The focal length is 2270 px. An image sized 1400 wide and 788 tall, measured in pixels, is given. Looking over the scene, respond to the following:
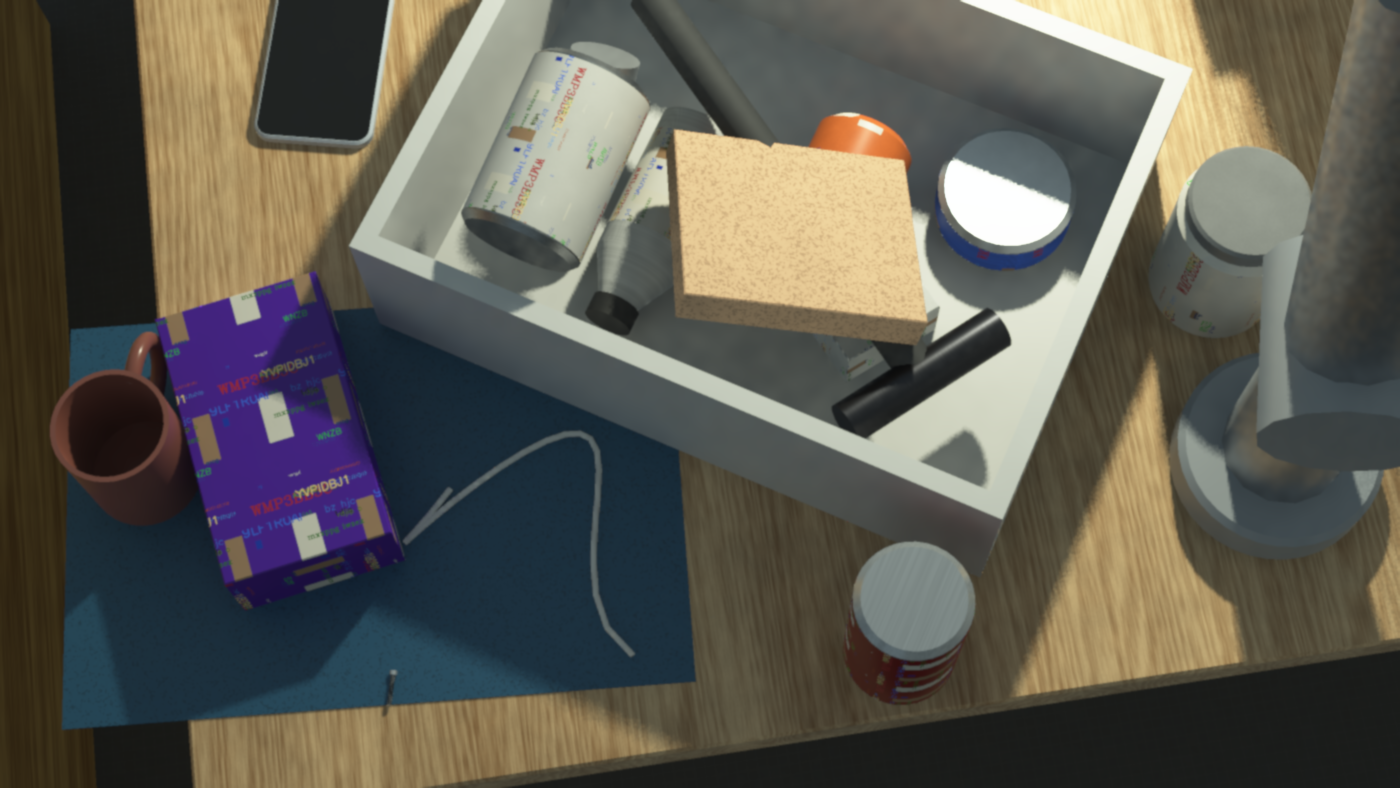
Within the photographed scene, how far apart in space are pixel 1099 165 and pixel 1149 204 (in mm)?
40

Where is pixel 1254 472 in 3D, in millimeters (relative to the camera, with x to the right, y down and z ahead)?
(318, 45, 1303)

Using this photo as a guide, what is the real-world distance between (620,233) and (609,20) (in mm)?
181

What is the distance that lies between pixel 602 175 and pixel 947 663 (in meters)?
0.334

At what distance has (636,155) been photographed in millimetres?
1443

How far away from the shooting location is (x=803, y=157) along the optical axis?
4.421 ft

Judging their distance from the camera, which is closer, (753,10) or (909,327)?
(909,327)

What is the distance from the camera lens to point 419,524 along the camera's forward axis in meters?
1.362

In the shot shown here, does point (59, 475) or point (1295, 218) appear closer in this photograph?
point (1295, 218)

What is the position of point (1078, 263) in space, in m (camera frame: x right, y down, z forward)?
(0.235, -0.081, 1.413)

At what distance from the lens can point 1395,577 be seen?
1.346 m

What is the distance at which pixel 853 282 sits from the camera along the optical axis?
1296mm

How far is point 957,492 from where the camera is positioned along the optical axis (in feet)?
4.074

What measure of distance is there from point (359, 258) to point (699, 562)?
0.269 meters

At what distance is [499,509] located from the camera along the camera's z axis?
136.8cm

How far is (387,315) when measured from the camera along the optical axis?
4.553 ft

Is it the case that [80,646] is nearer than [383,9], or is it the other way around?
[80,646]
